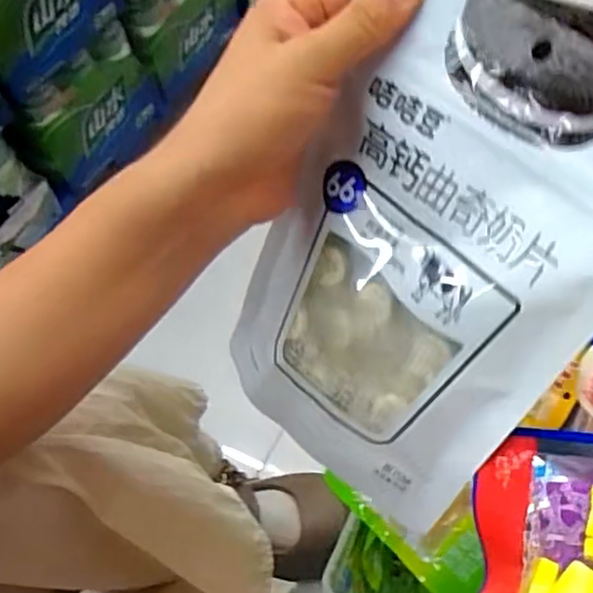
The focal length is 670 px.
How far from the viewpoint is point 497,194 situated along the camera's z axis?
273mm

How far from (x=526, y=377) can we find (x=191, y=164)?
0.537ft

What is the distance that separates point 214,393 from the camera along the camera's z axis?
1.30 meters

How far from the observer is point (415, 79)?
0.933ft

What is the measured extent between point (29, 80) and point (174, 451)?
554mm

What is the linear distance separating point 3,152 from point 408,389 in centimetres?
70.1

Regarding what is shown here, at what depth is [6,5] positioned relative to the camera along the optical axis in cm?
75.5

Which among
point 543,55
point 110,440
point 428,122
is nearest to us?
point 543,55

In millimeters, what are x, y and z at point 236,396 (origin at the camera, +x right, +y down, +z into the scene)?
(-114, 193, 1289)

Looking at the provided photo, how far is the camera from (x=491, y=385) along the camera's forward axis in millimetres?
288

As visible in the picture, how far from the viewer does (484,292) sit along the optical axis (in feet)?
0.91

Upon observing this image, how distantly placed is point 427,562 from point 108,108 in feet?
2.37

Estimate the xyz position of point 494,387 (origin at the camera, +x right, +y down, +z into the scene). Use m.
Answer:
(0.087, 0.040, 0.287)

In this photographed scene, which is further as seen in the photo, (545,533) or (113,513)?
(113,513)

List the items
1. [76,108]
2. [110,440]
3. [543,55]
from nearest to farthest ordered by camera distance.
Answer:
[543,55], [110,440], [76,108]

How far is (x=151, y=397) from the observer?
459mm

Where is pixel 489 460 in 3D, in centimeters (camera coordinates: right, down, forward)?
(8.8, 7.5, 30.0)

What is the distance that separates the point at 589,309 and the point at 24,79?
2.465 ft

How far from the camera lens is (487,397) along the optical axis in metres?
0.29

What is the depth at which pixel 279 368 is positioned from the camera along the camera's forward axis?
35.5cm

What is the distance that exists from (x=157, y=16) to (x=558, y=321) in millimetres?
856

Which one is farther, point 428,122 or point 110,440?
point 110,440

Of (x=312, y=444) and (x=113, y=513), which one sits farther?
(x=113, y=513)
